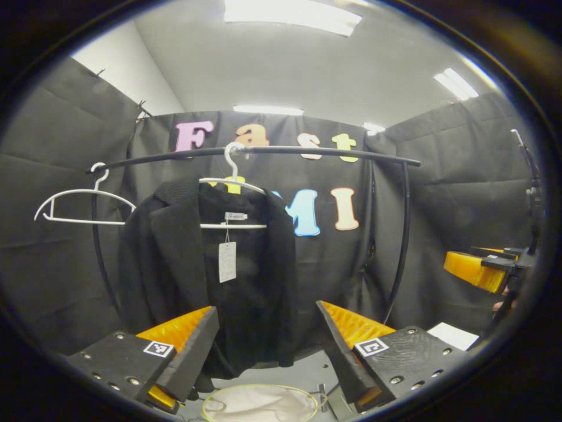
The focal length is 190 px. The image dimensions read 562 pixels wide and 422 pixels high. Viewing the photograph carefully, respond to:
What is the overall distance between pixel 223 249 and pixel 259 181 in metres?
1.046

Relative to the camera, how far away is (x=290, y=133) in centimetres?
158.7

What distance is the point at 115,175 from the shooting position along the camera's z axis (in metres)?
1.049

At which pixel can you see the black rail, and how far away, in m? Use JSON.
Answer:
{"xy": [264, 150], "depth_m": 0.465}

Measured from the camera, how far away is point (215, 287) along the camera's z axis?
432 millimetres

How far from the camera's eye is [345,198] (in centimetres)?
147.3

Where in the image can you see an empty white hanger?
(84, 206)

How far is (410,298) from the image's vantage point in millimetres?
731

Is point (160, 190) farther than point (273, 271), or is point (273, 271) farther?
point (273, 271)

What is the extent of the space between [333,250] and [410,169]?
89.8 centimetres

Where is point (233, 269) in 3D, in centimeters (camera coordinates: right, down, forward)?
(-13.1, 18.7, 48.6)

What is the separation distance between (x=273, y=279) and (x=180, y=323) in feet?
1.471

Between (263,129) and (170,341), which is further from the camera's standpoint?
(263,129)

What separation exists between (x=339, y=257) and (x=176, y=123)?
2.038 m

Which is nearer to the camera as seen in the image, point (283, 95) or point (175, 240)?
point (175, 240)

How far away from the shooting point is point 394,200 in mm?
1026

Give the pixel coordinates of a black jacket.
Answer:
(205, 264)

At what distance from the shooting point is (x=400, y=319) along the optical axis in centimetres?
71.7

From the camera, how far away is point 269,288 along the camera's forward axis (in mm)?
537

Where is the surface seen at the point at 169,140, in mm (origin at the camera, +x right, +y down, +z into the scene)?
(-1004, -749, 1380)
